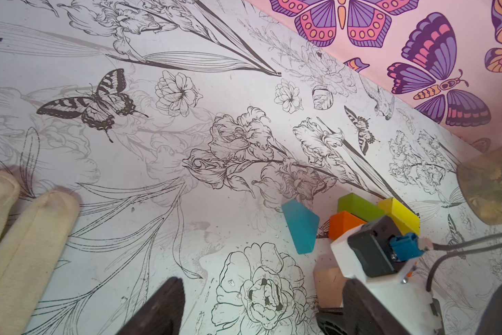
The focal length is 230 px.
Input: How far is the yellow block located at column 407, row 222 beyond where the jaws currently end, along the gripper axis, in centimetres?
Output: 20.9 cm
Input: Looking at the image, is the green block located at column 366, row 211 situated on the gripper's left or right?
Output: right
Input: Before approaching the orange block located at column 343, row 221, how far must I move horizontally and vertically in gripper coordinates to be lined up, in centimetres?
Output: 9.9 cm to the right; 10.9 cm down
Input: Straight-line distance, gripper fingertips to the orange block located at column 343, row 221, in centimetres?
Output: 22.3 cm
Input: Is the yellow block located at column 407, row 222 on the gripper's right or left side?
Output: right
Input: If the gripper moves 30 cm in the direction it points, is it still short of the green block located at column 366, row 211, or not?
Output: no
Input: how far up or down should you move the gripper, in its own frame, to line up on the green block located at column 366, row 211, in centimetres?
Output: 11.3 cm down
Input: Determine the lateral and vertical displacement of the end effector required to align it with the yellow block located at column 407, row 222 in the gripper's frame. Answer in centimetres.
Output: 21.5 cm to the right; 14.7 cm down
